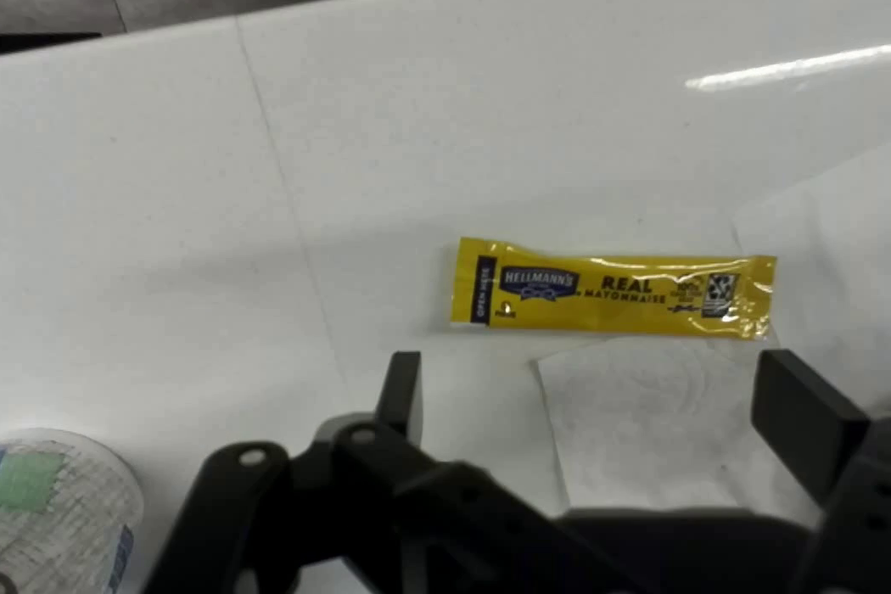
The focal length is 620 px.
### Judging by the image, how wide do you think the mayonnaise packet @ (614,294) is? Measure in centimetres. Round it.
3

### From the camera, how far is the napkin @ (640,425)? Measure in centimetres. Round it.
23

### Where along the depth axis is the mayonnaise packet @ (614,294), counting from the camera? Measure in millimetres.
204

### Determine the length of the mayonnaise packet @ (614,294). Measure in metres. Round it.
0.11

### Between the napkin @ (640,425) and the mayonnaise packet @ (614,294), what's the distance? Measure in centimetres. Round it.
6

